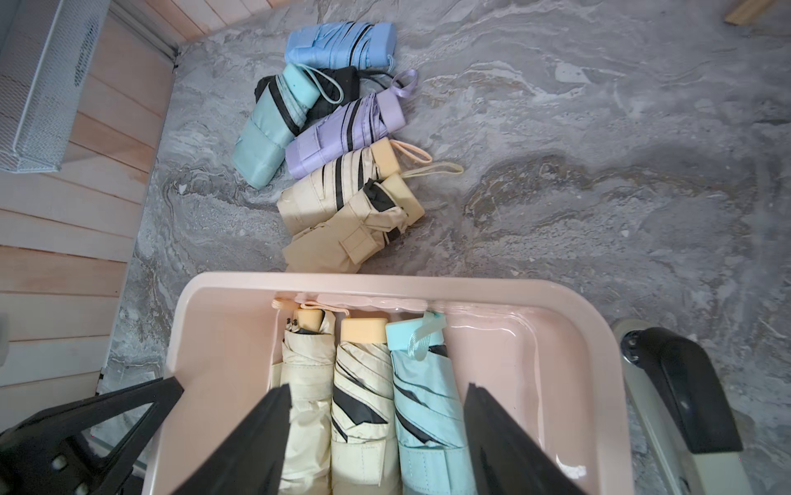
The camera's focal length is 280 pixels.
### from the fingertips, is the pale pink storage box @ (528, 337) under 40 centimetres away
yep

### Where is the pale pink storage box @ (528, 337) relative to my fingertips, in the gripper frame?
13.1 centimetres to the right, then 9.1 centimetres down, then 12.4 centimetres forward

